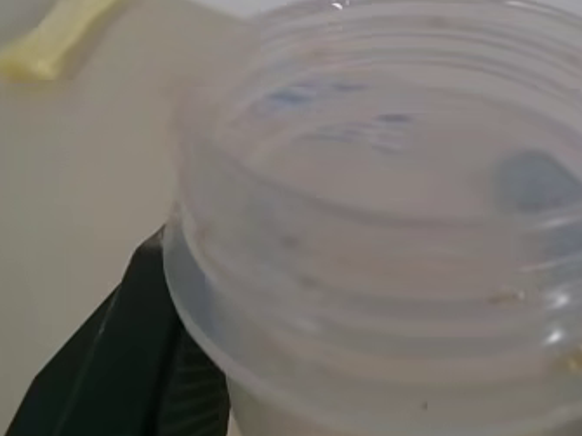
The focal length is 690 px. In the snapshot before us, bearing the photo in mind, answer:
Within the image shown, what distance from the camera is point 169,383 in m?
0.064

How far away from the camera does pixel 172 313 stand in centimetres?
6.9

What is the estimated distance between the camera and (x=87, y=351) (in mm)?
67

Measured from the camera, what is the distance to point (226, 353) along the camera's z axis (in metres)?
0.068

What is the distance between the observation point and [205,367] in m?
0.070

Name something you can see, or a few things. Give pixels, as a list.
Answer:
- clear wide-mouthed plastic flask (423, 275)

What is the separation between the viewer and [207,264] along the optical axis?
0.228 ft

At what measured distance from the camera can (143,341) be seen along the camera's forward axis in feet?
0.218
